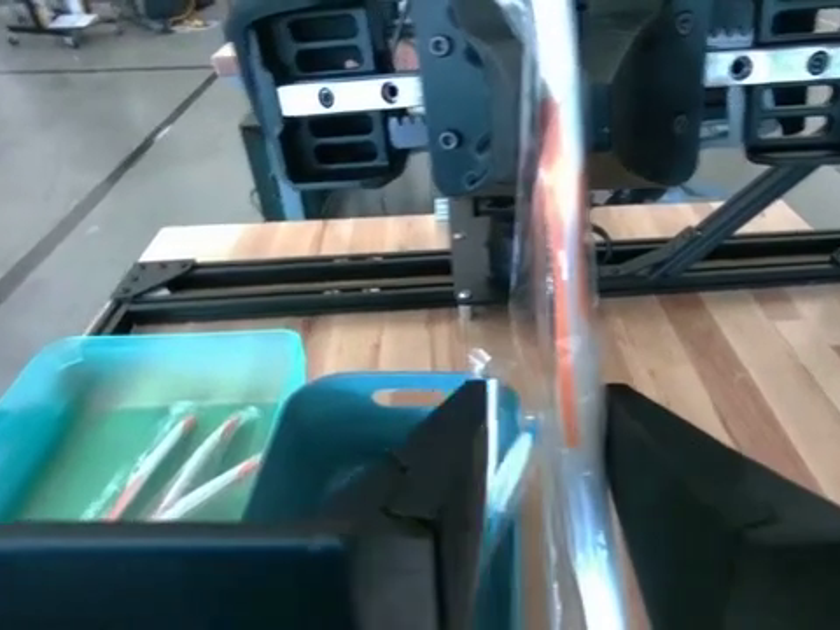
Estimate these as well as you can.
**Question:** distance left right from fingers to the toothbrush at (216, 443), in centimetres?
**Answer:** left 20.8 cm

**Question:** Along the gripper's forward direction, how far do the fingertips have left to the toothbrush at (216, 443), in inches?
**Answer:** 9.8 in

